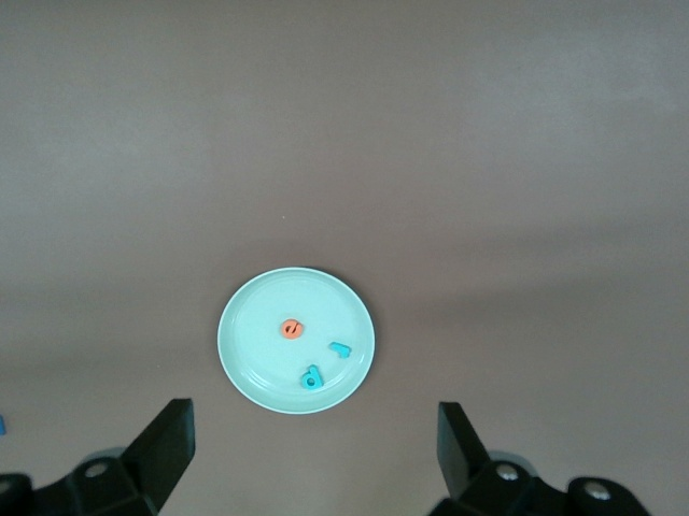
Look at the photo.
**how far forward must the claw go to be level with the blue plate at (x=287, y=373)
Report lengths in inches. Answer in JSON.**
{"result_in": 14.9}

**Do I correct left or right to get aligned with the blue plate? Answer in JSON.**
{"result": "left"}

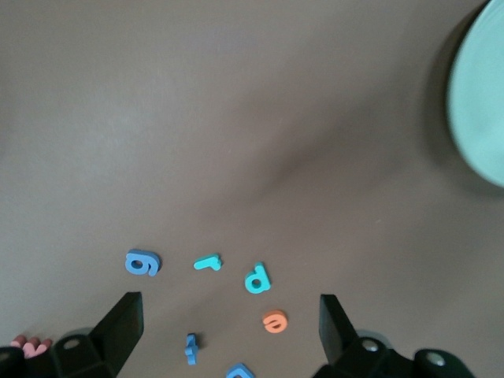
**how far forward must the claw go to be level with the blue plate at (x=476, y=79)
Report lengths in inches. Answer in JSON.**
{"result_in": 5.0}

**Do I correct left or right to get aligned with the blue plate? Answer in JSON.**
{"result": "right"}

